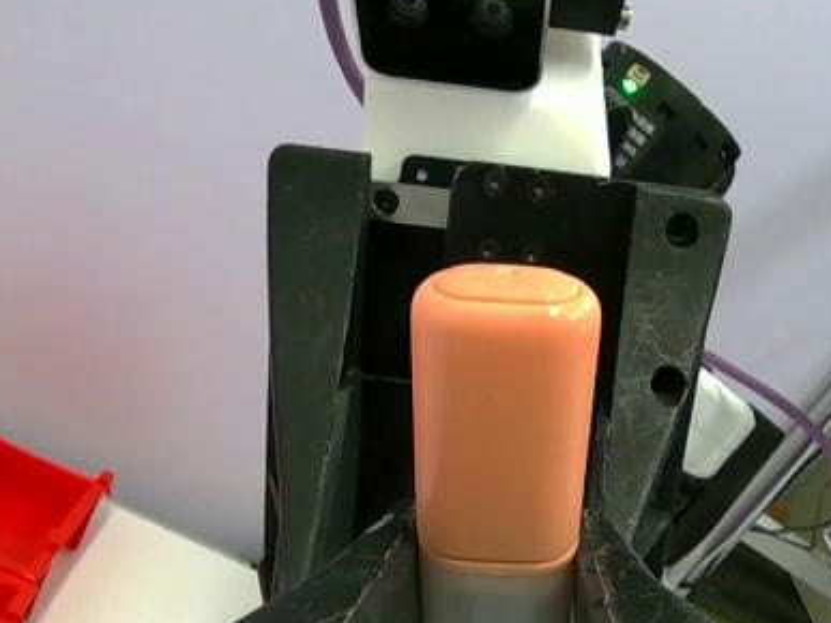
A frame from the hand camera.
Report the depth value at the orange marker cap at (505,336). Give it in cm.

10.1 centimetres

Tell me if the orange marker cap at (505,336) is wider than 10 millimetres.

yes

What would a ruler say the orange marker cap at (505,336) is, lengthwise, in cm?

4.0 centimetres

